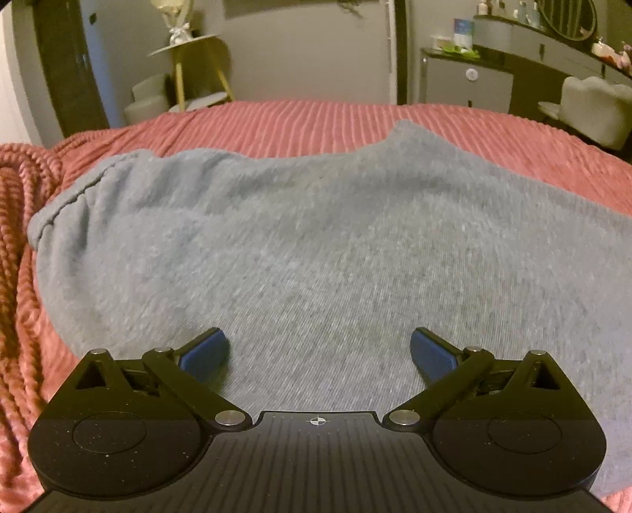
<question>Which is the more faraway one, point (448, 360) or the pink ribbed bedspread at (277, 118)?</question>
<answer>the pink ribbed bedspread at (277, 118)</answer>
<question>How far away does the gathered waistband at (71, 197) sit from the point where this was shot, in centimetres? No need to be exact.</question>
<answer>Roughly 20 centimetres.</answer>
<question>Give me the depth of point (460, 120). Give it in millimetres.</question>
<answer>I'd say 355 millimetres.</answer>
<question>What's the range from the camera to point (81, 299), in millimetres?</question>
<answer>It's 135 millimetres away.</answer>
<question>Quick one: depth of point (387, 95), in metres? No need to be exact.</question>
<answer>1.50 metres.</answer>
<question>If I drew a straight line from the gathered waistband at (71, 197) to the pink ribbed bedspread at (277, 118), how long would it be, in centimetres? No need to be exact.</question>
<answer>About 31 centimetres apart.</answer>
